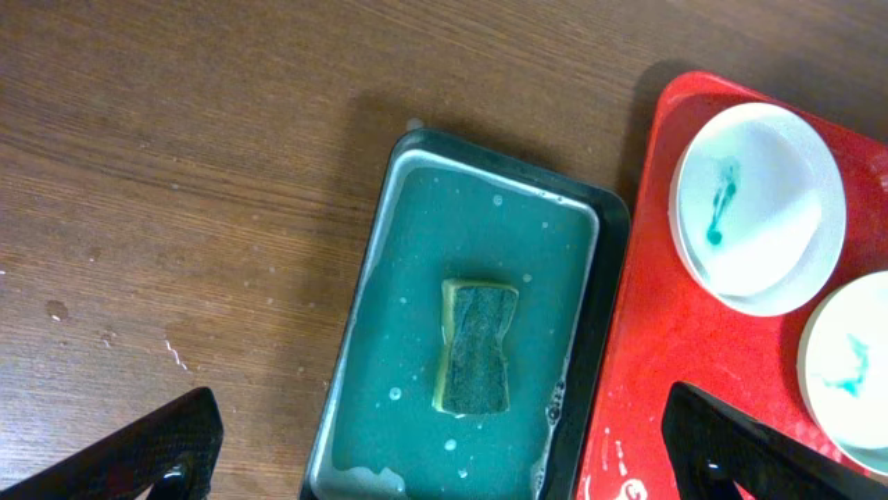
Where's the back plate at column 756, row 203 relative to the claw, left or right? right
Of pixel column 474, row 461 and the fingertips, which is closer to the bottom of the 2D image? pixel column 474, row 461
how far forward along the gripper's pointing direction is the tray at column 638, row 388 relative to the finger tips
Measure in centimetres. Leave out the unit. 22.1
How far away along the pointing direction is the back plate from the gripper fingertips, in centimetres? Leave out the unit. 32.5
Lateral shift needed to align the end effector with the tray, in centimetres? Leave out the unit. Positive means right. 16.5
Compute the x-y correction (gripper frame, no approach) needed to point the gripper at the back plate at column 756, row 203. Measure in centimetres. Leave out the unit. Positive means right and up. (29.1, -7.2)
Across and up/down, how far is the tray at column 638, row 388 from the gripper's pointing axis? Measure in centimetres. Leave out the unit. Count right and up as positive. (16.5, -20.0)
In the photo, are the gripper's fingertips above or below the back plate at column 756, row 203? below
